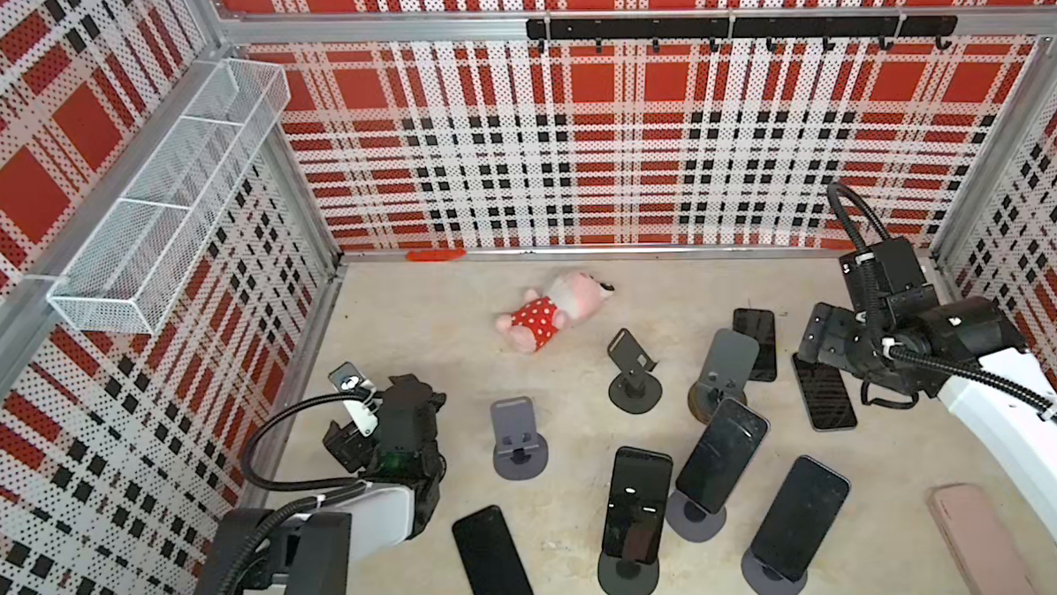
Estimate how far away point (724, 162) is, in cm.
114.8
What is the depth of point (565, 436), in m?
0.996
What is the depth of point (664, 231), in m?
1.265
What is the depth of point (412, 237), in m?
1.263
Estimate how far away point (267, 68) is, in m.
0.901
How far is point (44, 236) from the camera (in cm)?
65.1
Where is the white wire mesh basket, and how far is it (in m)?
(125, 284), 0.687 m
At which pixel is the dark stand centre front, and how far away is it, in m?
(621, 578), 0.854 m
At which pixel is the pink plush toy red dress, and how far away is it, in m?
(575, 297), 1.081 m
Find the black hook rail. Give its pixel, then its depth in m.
(655, 29), 0.901 m
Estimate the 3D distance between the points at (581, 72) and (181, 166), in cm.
55.5
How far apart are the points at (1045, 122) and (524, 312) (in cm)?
86.3
